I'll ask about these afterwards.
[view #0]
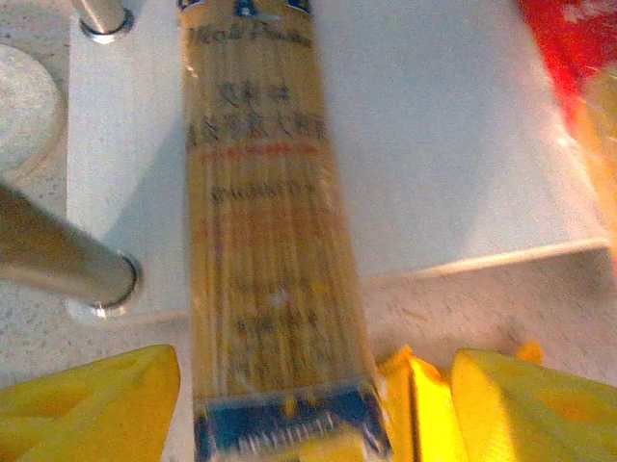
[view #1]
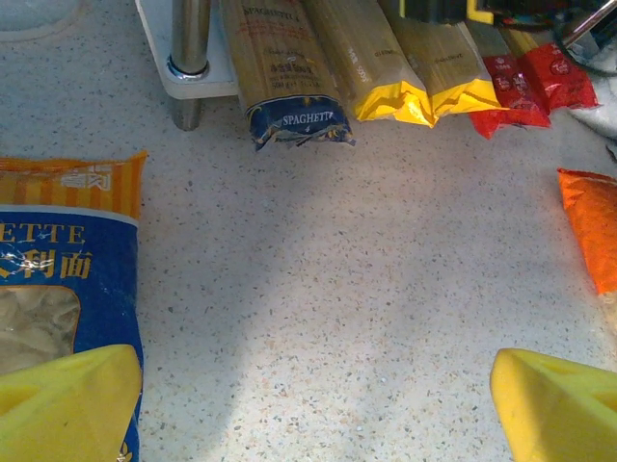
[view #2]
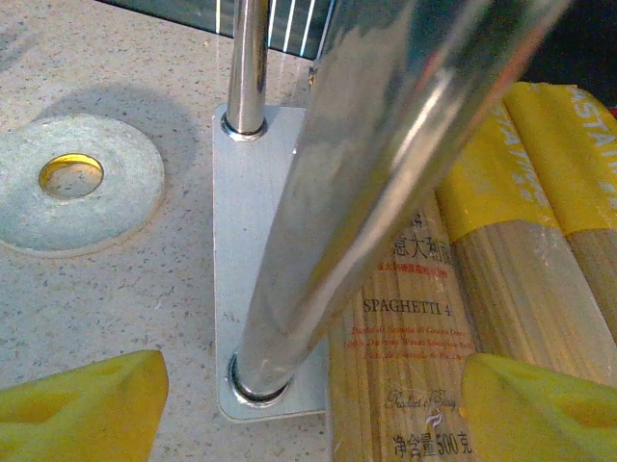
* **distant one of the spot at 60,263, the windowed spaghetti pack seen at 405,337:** The spot at 60,263
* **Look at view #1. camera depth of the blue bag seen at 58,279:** 207 millimeters
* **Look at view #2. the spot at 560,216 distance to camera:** 229 millimeters
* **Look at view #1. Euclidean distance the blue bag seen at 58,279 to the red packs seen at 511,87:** 392 millimeters
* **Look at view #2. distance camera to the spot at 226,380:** 171 millimeters
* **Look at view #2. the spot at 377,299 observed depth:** 177 millimeters
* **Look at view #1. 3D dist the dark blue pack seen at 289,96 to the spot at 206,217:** 116 millimeters
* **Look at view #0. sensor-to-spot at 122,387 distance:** 70 millimeters
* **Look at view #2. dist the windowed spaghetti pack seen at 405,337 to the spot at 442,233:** 67 millimeters
